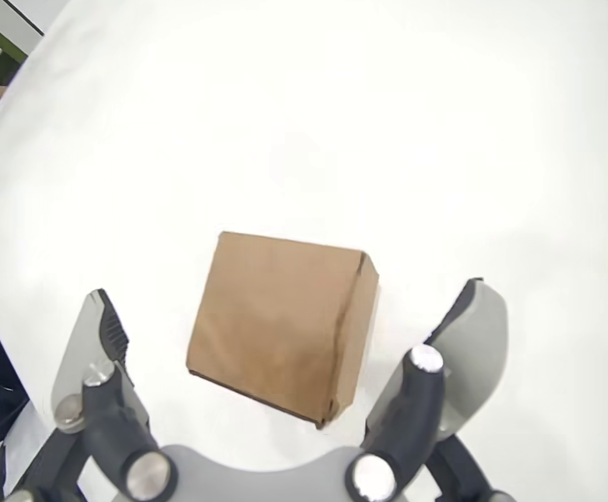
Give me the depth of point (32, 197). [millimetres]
357 millimetres
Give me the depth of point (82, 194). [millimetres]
331 millimetres
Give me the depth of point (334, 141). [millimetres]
257 millimetres
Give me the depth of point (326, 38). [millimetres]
287 millimetres
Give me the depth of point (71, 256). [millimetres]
312 millimetres
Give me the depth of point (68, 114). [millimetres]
378 millimetres
